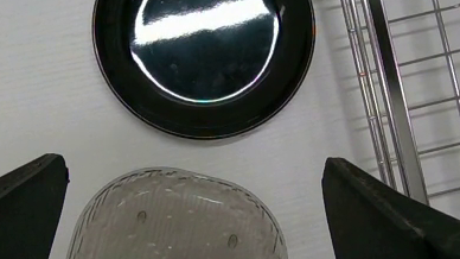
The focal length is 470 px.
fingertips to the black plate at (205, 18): 19.3 centimetres
